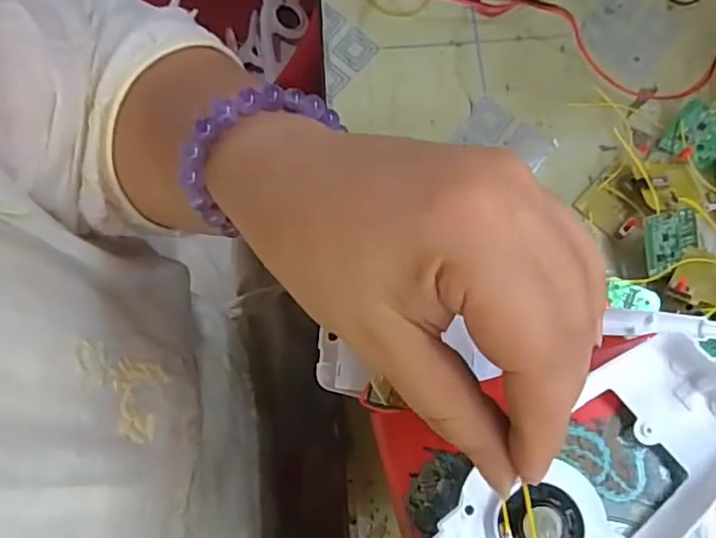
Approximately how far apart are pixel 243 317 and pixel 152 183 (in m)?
0.17

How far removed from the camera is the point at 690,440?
20.0cm

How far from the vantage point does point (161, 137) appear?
27.9 cm

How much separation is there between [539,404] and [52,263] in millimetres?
232

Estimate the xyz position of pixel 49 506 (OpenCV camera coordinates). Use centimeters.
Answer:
(-11.7, 9.1, 22.1)

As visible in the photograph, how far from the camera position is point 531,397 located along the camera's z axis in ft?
0.44

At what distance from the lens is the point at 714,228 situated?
328 millimetres

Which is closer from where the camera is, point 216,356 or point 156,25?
point 156,25

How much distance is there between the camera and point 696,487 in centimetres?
19.3

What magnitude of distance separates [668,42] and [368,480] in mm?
333

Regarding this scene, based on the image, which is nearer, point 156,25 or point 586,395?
point 586,395

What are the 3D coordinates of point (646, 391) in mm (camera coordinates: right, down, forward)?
(106, 45, 208)

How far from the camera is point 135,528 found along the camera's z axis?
0.25 meters

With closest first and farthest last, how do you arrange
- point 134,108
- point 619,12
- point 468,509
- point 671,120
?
1. point 468,509
2. point 134,108
3. point 671,120
4. point 619,12

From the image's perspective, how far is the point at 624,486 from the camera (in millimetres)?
202

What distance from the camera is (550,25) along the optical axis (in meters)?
0.39

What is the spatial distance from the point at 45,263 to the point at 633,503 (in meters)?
0.26

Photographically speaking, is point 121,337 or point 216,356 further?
point 216,356

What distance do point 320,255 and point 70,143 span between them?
0.17 metres

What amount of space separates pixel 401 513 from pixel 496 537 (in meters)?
0.04

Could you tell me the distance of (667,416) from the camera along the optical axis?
20.4cm

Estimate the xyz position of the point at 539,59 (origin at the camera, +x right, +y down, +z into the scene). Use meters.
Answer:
(0.118, -0.135, 0.386)

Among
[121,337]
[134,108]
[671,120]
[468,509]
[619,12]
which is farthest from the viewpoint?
[619,12]
